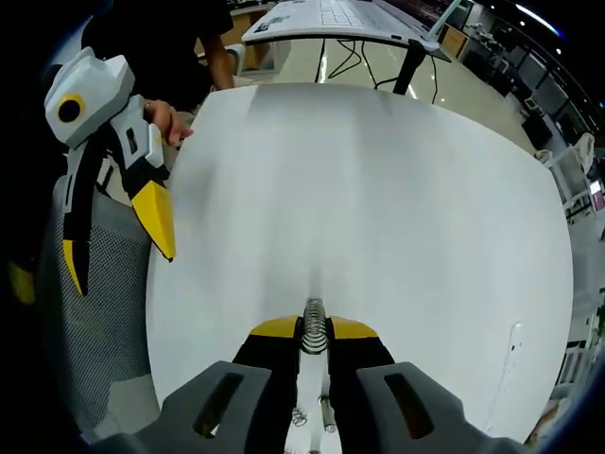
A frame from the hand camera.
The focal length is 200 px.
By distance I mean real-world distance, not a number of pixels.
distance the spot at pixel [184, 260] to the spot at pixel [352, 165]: 24.4 cm
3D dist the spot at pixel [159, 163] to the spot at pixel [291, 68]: 207.3 cm
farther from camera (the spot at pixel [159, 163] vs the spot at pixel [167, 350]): the spot at pixel [167, 350]
